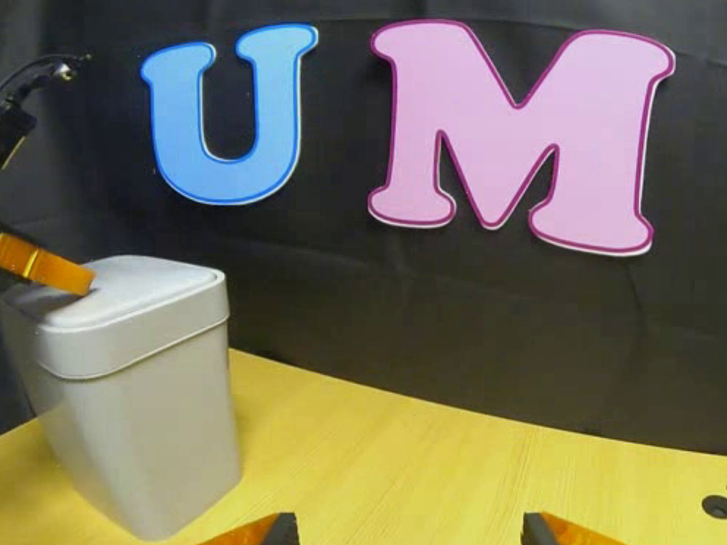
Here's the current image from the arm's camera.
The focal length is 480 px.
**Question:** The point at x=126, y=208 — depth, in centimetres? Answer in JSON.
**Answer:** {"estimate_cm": 83.1}

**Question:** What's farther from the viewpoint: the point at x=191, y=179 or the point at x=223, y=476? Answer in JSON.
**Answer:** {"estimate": "point at x=191, y=179"}

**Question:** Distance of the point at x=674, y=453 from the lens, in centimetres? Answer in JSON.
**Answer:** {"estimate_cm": 53.7}

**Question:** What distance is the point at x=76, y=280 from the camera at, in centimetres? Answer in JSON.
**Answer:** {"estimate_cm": 35.8}

